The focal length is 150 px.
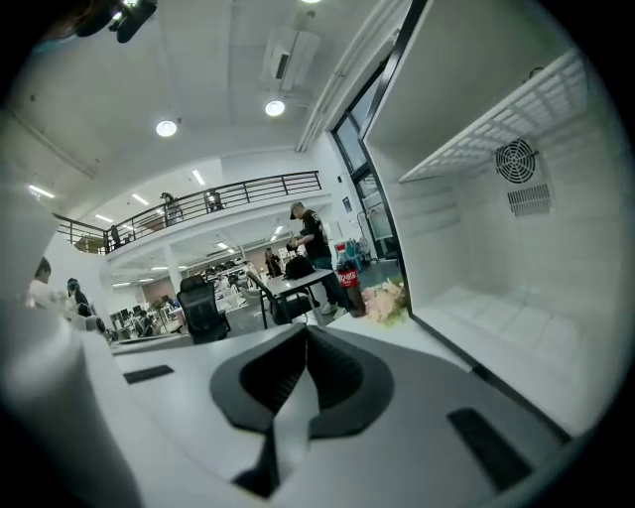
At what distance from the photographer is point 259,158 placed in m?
4.516

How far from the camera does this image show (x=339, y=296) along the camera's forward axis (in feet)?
6.128

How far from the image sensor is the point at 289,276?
1.755 m

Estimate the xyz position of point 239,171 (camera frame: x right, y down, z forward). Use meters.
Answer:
(-2.275, -2.646, 4.265)

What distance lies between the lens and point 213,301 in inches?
67.56

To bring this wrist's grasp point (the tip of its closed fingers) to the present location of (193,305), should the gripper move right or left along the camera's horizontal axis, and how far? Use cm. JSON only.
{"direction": "left", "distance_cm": 147.4}

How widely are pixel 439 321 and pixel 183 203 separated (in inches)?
218.88

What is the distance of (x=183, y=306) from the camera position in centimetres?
151.0

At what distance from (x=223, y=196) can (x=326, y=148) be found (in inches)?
140.99

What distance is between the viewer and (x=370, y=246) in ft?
13.264

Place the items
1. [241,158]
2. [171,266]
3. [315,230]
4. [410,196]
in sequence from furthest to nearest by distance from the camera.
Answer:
[241,158], [171,266], [315,230], [410,196]

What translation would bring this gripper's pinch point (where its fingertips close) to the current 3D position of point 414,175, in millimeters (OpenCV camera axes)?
(217, -209, 140)

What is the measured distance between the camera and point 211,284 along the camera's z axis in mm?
1771

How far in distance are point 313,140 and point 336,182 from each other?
1.974 m

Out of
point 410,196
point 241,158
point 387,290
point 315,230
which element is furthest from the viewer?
point 241,158

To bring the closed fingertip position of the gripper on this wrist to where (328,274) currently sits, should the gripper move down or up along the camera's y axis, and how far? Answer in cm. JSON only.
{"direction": "down", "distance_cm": 16.4}

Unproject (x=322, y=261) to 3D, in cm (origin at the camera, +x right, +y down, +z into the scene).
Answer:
(16.8, 11.5, 190.5)

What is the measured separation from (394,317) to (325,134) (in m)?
5.380

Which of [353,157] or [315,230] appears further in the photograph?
[353,157]

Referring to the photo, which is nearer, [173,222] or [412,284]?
[412,284]

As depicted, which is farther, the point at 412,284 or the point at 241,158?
the point at 241,158

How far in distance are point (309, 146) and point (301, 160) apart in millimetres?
666

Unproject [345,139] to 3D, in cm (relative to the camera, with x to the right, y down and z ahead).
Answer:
(109.6, -344.2, 385.9)

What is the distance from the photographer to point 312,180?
500.3cm

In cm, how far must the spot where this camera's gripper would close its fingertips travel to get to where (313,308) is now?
147.6

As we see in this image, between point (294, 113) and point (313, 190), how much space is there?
2.776 m

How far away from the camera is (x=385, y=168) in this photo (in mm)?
282
